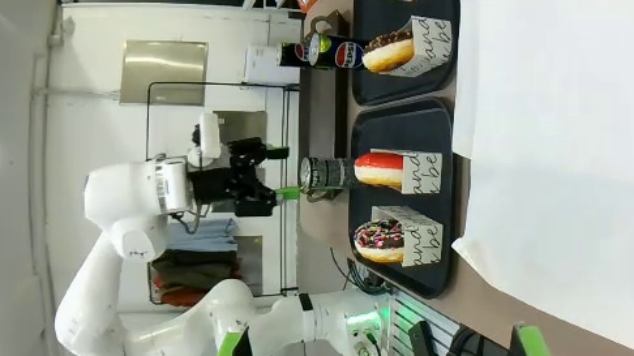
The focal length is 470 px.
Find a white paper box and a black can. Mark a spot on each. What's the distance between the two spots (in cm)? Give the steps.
White paper box: pixel (423, 232), depth ≈ 58.0 cm
Black can: pixel (330, 52), depth ≈ 73.3 cm
Offset in the image plane ≈ 30.8 cm
Depth offset = 73.3 - 58.0 = 15.3 cm
Total distance = √(offset in the image plane² + depth offset²) = √(30.8² + 15.3²) = 34.4 cm
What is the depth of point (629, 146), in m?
0.32
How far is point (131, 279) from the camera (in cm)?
400.9
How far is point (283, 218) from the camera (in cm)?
449.4
